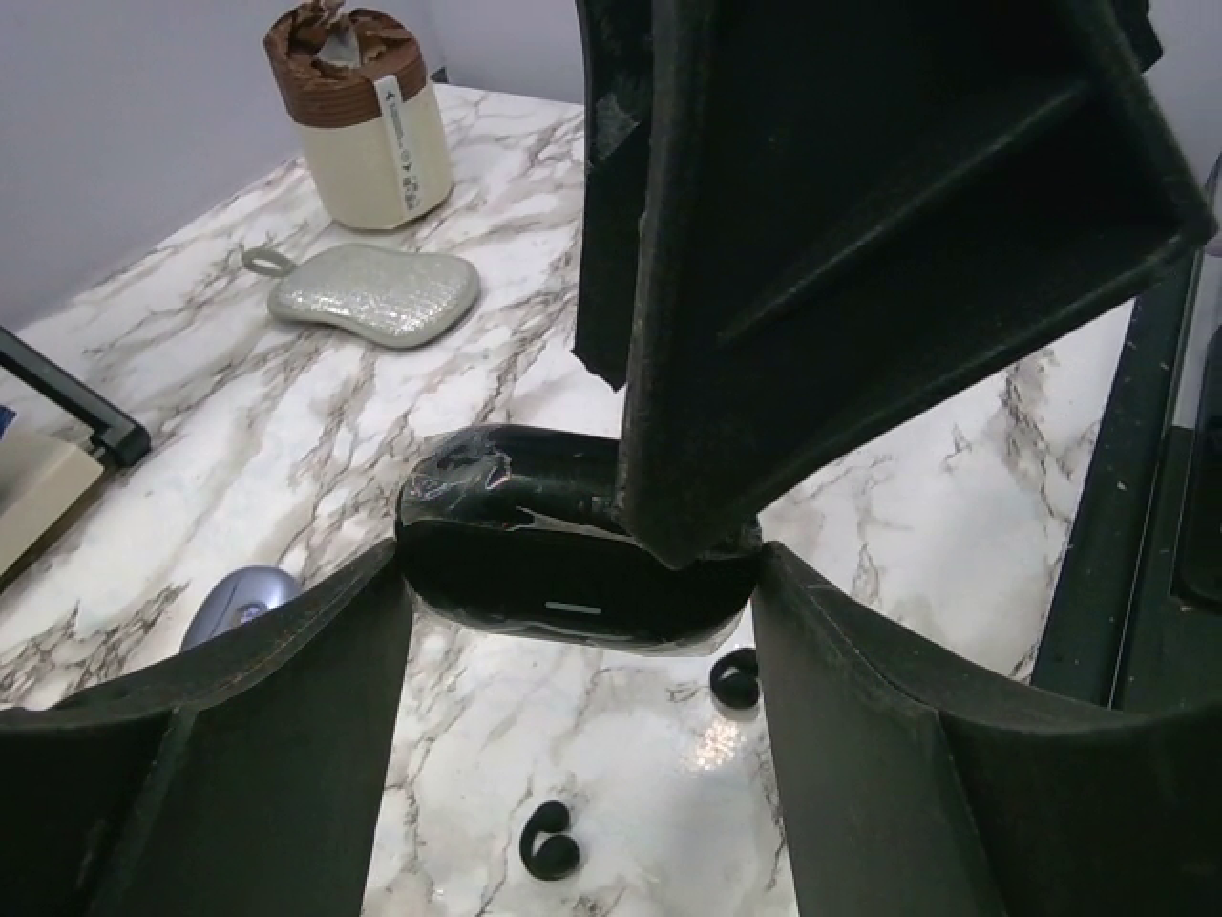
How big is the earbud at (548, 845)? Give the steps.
Physical span ≈ 2.5 cm
Opposite edges: (538, 810), (557, 878)
Span in the image = √((557 − 538)² + (878 − 810)²) = 71 px
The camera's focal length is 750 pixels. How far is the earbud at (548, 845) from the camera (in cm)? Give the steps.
Distance = focal length × physical span / span in the image = 750 × 2.5 / 71 = 26.4 cm
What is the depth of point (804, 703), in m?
0.104
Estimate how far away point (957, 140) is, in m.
0.084
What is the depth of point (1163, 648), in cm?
31.0
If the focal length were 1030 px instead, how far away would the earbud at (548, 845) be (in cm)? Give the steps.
Distance = focal length × physical span / span in the image = 1030 × 2.5 / 71 = 36.3 cm
